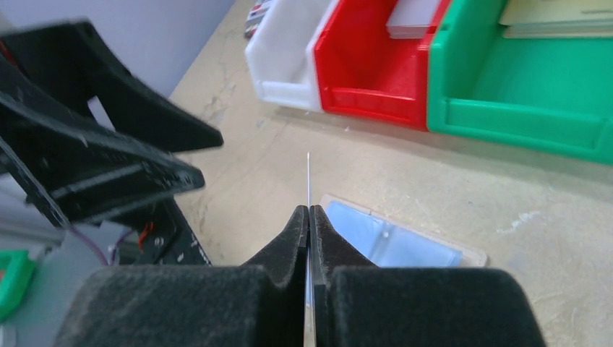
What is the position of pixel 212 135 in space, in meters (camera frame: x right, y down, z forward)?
(-0.074, -0.032, 0.235)

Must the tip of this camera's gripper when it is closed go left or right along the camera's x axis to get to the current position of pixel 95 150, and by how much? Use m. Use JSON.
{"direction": "left", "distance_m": 0.116}

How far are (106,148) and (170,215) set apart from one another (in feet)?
1.078

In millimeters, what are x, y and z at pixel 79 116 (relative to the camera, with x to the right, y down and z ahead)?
(-124, -33, 165)

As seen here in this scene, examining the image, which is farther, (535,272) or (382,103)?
(382,103)

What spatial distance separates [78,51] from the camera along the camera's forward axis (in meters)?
0.202

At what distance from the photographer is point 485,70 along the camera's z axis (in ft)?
0.900

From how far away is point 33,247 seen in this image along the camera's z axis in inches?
28.47

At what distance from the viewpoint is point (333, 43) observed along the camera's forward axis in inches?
12.11

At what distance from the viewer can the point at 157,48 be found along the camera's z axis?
66.4cm

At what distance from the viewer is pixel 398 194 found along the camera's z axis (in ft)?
0.928

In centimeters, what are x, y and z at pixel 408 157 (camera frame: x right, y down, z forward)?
(8.9, -1.9, 29.1)

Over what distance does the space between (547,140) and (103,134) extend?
0.266 metres

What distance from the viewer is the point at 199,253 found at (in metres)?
0.410

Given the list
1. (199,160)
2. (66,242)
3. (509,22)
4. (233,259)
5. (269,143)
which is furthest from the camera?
(66,242)

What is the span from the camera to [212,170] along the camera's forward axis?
0.471 meters

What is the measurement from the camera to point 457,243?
0.239 metres

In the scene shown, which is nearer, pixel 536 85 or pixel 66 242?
pixel 536 85

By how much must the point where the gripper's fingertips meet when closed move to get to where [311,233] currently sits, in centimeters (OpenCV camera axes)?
(0.1, 0.3, -4.3)

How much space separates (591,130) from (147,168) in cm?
25.9

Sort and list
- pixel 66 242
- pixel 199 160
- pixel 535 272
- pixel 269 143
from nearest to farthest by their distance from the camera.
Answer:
pixel 535 272 < pixel 269 143 < pixel 199 160 < pixel 66 242

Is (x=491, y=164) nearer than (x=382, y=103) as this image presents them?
Yes

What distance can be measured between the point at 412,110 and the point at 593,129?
0.116 metres

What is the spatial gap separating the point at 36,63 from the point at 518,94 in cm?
33.6

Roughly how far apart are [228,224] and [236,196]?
37 millimetres

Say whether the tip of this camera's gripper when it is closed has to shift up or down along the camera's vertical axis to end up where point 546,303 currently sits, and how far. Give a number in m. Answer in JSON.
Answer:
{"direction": "down", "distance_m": 0.064}

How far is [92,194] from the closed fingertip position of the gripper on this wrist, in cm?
13.2
